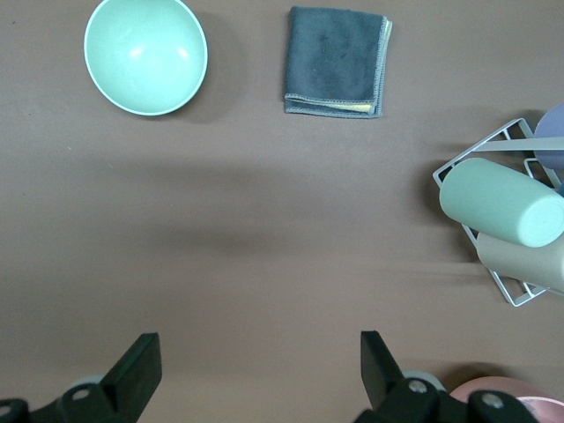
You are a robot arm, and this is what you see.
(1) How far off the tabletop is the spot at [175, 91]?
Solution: 1.7 cm
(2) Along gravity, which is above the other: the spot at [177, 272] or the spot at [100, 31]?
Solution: The spot at [100, 31]
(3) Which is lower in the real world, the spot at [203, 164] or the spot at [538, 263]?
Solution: The spot at [203, 164]
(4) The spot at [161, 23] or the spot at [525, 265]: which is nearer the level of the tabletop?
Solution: The spot at [161, 23]
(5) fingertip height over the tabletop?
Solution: 30.5 cm
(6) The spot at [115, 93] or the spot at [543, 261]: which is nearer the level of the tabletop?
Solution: The spot at [115, 93]
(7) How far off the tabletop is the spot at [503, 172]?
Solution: 10.5 cm
